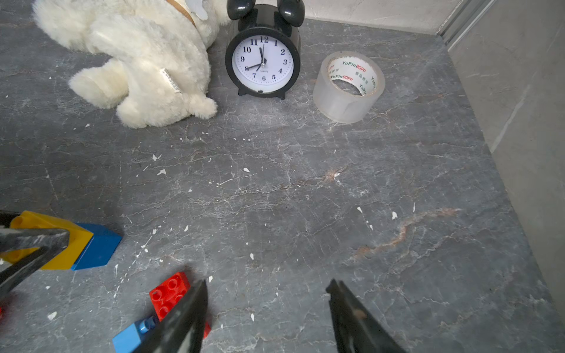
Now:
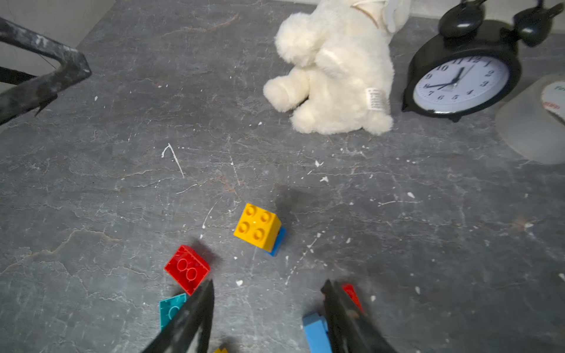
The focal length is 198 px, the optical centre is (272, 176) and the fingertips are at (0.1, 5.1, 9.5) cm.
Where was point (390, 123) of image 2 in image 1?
[213, 105]
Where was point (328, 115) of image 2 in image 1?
[144, 104]
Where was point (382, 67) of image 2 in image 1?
[170, 48]
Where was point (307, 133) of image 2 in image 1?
[142, 128]
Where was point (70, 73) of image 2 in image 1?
out of view
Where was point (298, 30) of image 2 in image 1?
[57, 10]
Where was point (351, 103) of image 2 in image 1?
[154, 88]
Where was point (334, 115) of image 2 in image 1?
[148, 103]
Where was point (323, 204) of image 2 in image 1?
[160, 197]
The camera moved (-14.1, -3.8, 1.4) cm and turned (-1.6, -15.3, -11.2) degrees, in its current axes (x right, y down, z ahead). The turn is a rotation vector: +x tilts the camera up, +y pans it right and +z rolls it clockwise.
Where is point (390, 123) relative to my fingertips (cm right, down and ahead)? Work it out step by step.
Match in image 1: (213, 105)
Lens distortion: small
With the camera's turn undone = (213, 105) rotated by (1.6, 15.3, 11.2) degrees = (282, 96)
Shift in x = 282 - 390 = -108 px
Pixels from centre = 282 - 272 = 10 px
Depth = (focal length * move right - pixels from centre * move ahead) / shift = (198 * (-14.1) - 10 * 1.4) / (-108) = (-2791.8 - 14) / (-108) = -2805.8 / (-108) = 26.0 cm
Right of the camera: about 15.7 cm
Down from the camera: about -6.5 cm
From the fingertips = (right, down, depth) - fingertips = (15.7, -6.5, 26.0) - (0.1, 5.1, 9.5) = (15.6, -11.6, 16.5) cm
If I closed now, would that point be between the fingertips? no
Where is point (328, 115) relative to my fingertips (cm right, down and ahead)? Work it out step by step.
Match in image 1: (144, 104)
Lens distortion: small
With the camera's turn undone = (144, 104) rotated by (1.6, 15.3, 11.2) degrees = (223, 90)
Shift in x = 223 - 328 = -105 px
Pixels from centre = 223 - 272 = -49 px
Depth = (focal length * move right - pixels from centre * move ahead) / shift = (198 * (-14.1) - (-49) * 1.4) / (-105) = (-2791.8 - (-68.6)) / (-105) = -2723.2 / (-105) = 25.9 cm
Right of the camera: about 7.4 cm
Down from the camera: about -7.6 cm
From the fingertips = (right, down, depth) - fingertips = (7.4, -7.6, 25.9) - (0.1, 5.1, 9.5) = (7.3, -12.7, 16.4) cm
If I closed now, would that point be between the fingertips? no
